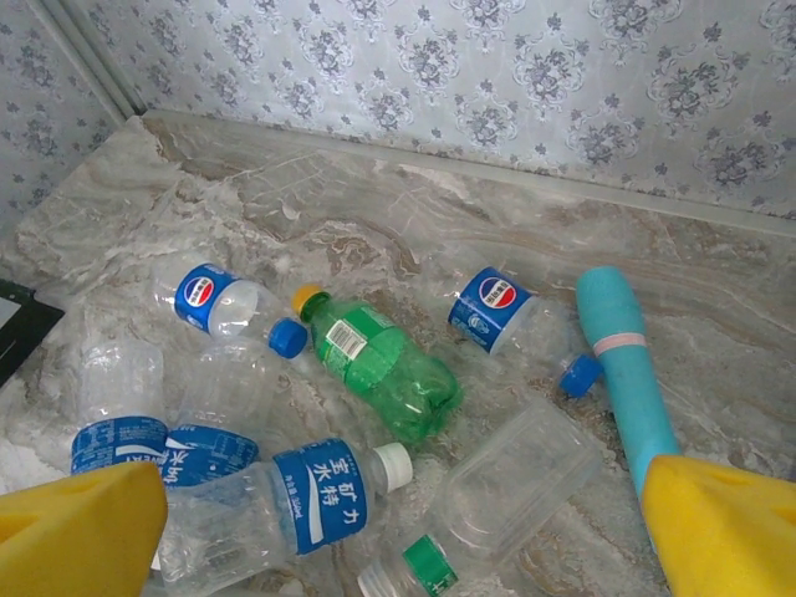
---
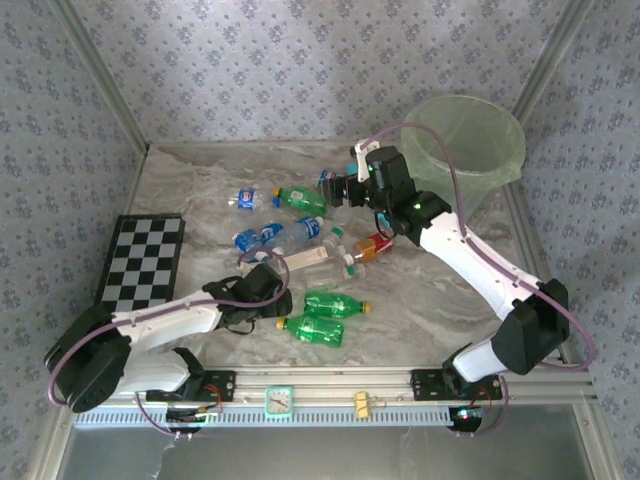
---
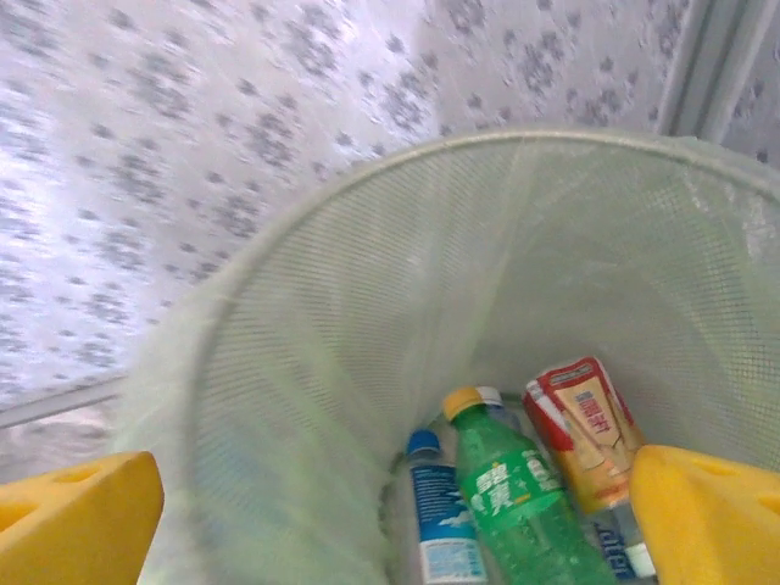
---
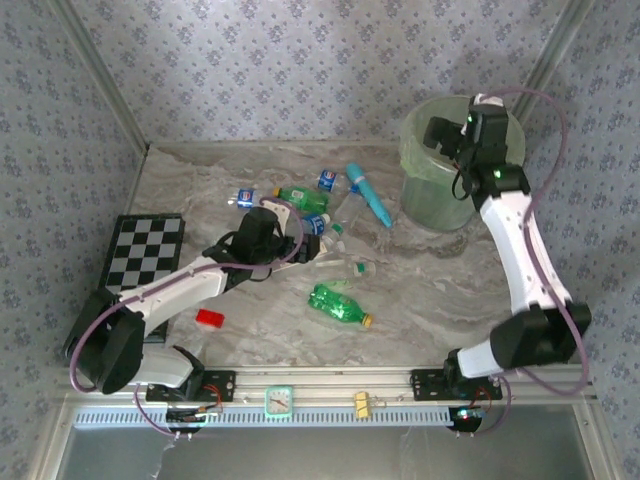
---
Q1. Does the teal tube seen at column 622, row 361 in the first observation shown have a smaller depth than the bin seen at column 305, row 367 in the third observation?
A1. no

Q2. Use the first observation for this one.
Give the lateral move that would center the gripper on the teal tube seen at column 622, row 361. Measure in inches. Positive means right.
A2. 6.2

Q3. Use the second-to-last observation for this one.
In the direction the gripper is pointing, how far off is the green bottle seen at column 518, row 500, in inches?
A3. 5.7

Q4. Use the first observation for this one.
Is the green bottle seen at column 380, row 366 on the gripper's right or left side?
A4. left

